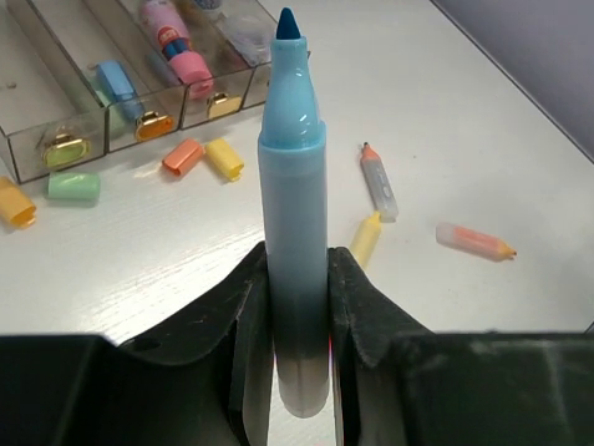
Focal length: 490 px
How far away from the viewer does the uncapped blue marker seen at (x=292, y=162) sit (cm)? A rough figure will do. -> About 9 cm from the camera.
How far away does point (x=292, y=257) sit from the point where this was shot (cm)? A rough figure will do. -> It's roughly 11 cm from the lens.
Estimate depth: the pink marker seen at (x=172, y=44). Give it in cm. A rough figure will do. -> Depth: 52 cm.
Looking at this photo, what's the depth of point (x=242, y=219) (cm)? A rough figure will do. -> Its depth is about 47 cm.
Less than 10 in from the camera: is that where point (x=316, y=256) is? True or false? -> true
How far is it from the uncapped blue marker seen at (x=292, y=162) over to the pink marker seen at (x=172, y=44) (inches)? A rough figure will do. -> Best guess: 19 in.
